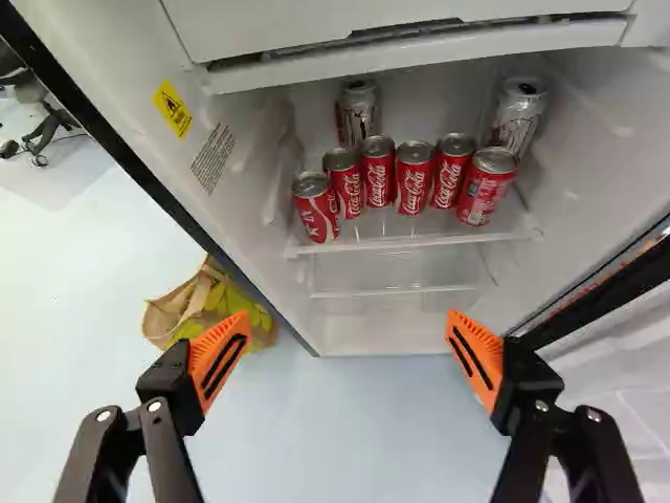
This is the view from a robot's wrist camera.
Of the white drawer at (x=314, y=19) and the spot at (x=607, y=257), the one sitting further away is the spot at (x=607, y=257).
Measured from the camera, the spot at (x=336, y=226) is 39.3 cm away.
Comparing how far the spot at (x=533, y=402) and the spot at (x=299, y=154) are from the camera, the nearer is the spot at (x=533, y=402).
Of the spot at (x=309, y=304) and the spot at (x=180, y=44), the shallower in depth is the spot at (x=180, y=44).
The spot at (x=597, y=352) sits 26.3 cm from the camera.
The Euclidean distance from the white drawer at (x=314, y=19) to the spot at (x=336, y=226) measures 24.8 cm.
